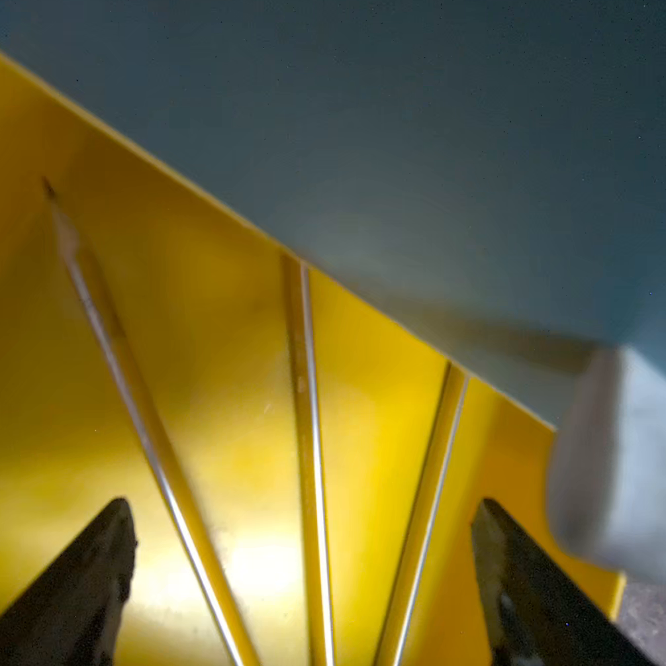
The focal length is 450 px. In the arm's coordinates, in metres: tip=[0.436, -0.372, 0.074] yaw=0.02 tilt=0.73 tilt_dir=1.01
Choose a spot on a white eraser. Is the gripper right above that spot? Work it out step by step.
White eraser: pixel (623, 474)
Where the gripper would land: (229, 460)
Offset right in the picture ≈ 0.007 m
Offset up in the picture ≈ 0.024 m (measured parallel to the ground, though from here the point appears below the landing spot)
Picture right, in the arm's axes = (cos(yaw), sin(yaw)) = (cos(0.02), sin(0.02)) = (1.000, 0.020)
Picture up, in the arm's axes = (-sin(yaw), cos(yaw)) = (-0.020, 1.000)
Move = offset right * picture right + offset up * picture up = 0.007 * (1.000, 0.020) + 0.024 * (-0.020, 1.000) = (0.007, 0.024) m
Target = tip + move = (0.436, -0.372) + (0.007, 0.024) = (0.443, -0.348) m
Length of the move = sqrt(0.007^2 + 0.024^2) = 0.025 m
Lined up (within 0.02 m)? 0.025 >= 0.02, so no
